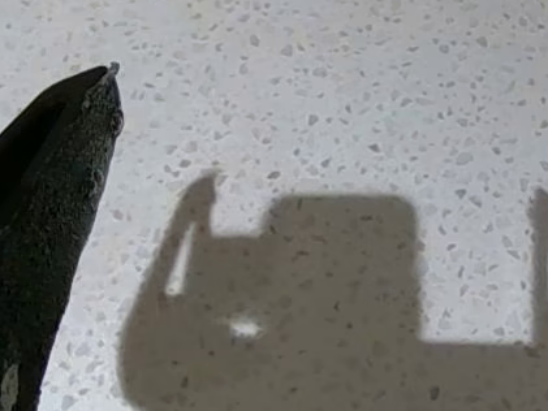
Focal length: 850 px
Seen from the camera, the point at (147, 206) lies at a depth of 291 mm.
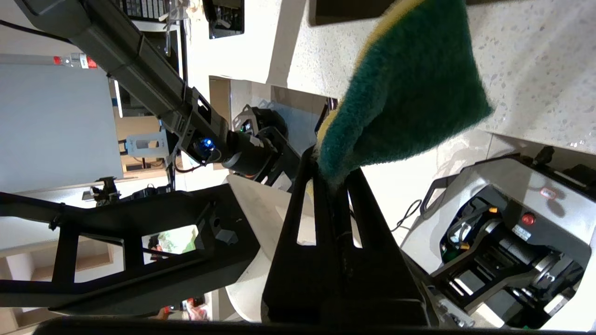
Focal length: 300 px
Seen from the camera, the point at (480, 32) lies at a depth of 260 mm.
